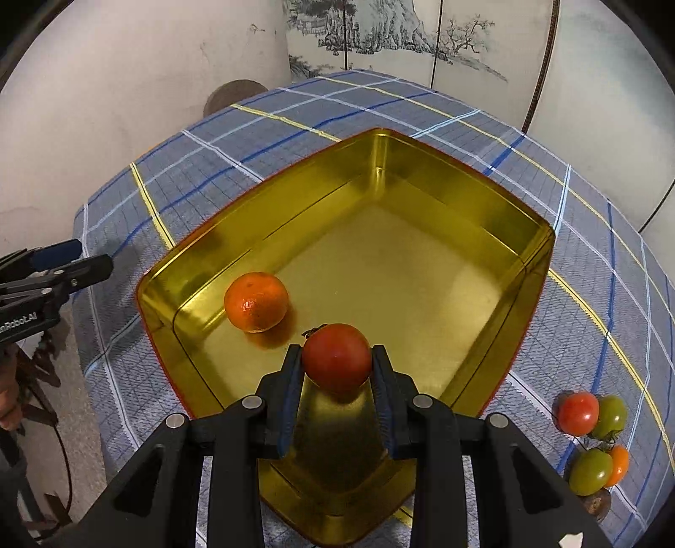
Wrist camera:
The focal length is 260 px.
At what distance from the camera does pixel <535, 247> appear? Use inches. 6.2
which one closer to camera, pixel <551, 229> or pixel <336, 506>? pixel <336, 506>
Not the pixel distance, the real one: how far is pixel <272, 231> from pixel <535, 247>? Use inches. 8.2
